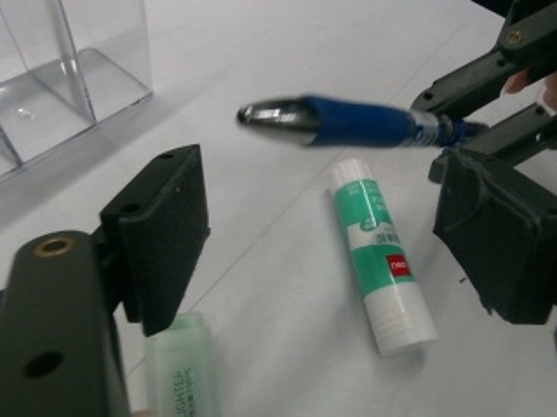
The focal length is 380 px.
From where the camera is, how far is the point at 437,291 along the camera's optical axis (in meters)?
0.19

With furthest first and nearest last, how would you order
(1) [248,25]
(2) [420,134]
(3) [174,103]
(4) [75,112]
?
(1) [248,25], (3) [174,103], (4) [75,112], (2) [420,134]

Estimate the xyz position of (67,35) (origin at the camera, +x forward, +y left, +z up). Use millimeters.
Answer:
(162, 89, 73)

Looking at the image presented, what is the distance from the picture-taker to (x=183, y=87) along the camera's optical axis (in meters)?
0.24

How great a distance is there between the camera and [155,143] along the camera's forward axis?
21.0 centimetres

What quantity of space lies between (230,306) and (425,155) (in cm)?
16.3

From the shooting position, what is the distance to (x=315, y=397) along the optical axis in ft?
0.50

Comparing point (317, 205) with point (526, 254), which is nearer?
point (526, 254)

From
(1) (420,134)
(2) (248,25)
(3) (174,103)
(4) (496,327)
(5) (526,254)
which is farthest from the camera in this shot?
(2) (248,25)

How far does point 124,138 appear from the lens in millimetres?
208

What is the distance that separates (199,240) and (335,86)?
203mm

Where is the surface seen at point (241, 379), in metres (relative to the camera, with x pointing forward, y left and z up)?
(0.151, 0.015, -0.069)

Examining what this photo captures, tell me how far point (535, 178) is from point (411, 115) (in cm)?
20.2

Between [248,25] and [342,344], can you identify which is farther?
[248,25]

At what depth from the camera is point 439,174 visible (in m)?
0.13

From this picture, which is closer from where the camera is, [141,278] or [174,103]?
[141,278]

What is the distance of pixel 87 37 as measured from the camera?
0.18 m

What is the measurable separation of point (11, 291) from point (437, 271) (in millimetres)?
187

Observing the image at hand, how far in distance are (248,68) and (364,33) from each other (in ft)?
0.41

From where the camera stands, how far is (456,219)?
90 millimetres

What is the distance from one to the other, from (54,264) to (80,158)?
0.475 ft

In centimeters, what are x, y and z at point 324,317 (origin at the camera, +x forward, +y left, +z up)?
(17.2, -2.1, -5.0)

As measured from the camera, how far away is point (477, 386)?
0.17 metres
